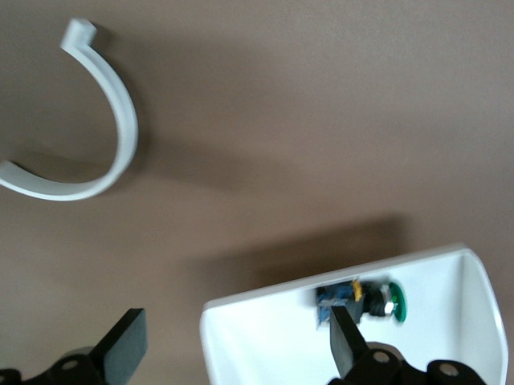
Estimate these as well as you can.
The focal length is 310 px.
Please find the distance between the button @ (365, 294) and the gripper's fingertips. Report lengths in cm. Format: JSON
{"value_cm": 17}
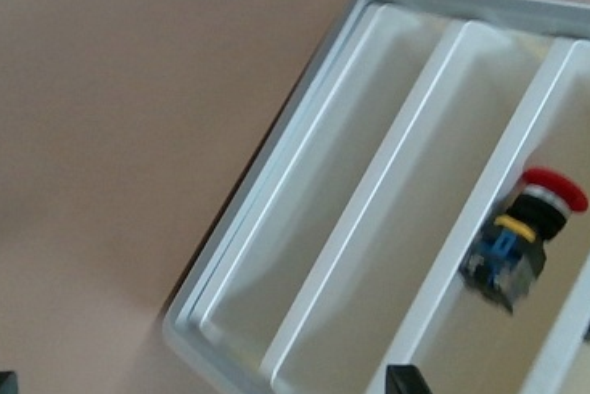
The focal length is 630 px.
Please find the distance between the drawer @ (410, 222) and the gripper's fingertips. Report lengths in cm. Format: JSON
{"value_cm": 24}
